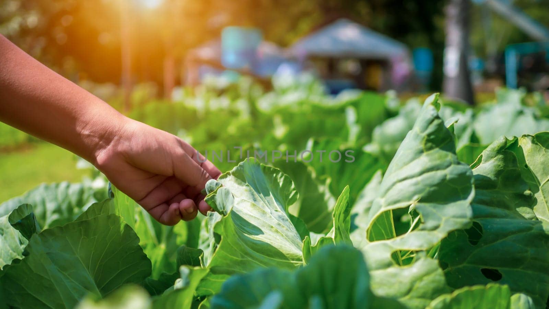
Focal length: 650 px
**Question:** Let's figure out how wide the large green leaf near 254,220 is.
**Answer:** That'd be about 17.0 centimetres.

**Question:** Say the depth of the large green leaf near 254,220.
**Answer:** The large green leaf near 254,220 sits about 102.3 centimetres away.

